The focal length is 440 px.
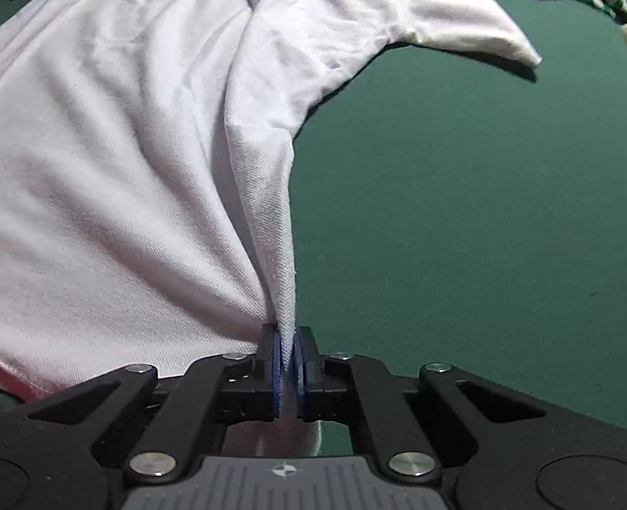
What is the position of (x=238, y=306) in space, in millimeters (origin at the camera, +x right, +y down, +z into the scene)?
(-25, 18, 148)

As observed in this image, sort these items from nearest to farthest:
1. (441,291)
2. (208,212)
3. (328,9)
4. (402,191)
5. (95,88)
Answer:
(208,212), (441,291), (402,191), (95,88), (328,9)

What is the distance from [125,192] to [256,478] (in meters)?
0.170

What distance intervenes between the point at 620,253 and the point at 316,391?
209mm

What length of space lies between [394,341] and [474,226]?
0.075 metres

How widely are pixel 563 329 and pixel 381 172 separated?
125 millimetres

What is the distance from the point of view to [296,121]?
243 mm

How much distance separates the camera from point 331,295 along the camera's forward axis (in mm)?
198

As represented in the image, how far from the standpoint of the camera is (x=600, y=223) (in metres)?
0.216

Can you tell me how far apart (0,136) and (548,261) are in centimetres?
34.3

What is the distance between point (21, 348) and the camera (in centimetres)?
14.5

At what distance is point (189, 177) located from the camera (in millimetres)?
194

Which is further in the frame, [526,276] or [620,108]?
[620,108]

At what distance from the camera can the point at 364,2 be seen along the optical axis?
0.293 metres

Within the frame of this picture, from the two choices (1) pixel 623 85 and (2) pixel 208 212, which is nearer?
(2) pixel 208 212

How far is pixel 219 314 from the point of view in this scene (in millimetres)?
151

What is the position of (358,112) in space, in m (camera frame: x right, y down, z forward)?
(0.028, -0.086, 0.256)

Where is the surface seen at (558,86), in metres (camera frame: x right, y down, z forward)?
(0.185, -0.121, 0.275)

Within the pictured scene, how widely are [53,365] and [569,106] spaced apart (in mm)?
340

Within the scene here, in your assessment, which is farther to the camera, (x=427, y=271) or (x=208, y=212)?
(x=427, y=271)

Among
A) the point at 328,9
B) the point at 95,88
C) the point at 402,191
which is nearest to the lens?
the point at 402,191

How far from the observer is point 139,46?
0.898 feet

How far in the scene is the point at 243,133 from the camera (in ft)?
0.676
